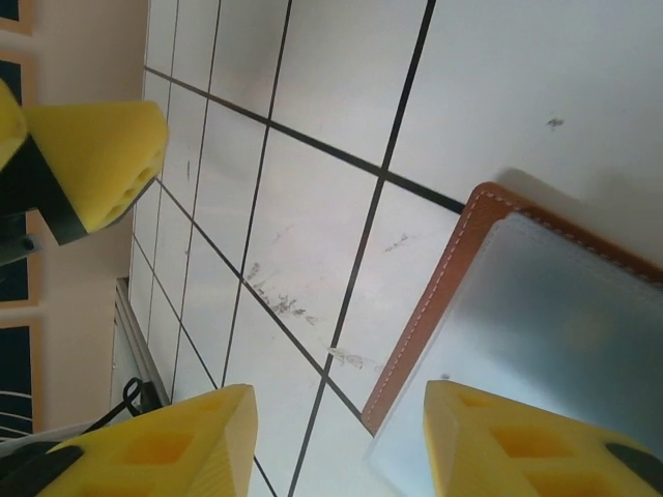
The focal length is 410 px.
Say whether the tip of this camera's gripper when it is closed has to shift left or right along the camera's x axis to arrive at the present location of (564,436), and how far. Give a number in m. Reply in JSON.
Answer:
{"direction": "right", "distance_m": 0.036}

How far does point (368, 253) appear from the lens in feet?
0.557

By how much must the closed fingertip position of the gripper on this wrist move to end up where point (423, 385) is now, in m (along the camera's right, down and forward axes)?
(0.029, 0.010, 0.044)

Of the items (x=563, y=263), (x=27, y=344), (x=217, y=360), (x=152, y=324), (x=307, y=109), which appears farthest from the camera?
(x=27, y=344)

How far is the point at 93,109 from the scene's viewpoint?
0.543 ft

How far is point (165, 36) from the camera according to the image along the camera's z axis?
1.263 ft

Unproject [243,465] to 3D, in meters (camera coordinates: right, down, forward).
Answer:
(-0.019, 0.047, 0.089)

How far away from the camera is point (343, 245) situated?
0.182 m

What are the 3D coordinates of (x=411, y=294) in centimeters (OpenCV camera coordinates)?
(3.0, 1.5, 15.1)

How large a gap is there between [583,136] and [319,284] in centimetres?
12.6

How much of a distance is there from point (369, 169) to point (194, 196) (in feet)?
0.688

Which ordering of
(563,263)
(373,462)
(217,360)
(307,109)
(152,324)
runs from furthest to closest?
1. (152,324)
2. (217,360)
3. (307,109)
4. (373,462)
5. (563,263)

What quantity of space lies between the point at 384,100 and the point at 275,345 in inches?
5.73

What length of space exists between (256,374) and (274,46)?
7.61 inches

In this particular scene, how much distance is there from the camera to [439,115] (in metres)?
0.138

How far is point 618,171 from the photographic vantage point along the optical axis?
0.097 meters

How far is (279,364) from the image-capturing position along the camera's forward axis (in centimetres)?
23.2

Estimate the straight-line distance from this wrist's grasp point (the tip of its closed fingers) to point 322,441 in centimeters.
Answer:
12.3

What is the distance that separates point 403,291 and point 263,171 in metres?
0.124

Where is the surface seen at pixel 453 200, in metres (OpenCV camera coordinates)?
(0.040, -0.017, 0.135)

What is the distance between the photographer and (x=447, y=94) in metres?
0.136

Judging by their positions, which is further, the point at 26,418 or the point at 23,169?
the point at 26,418

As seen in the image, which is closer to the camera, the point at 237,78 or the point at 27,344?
the point at 237,78

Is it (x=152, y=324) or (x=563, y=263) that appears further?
(x=152, y=324)

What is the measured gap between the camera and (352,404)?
0.593 ft

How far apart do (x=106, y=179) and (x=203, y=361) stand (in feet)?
0.659

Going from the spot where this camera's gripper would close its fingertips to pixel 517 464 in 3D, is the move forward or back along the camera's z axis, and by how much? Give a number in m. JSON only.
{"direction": "back", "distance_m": 0.035}
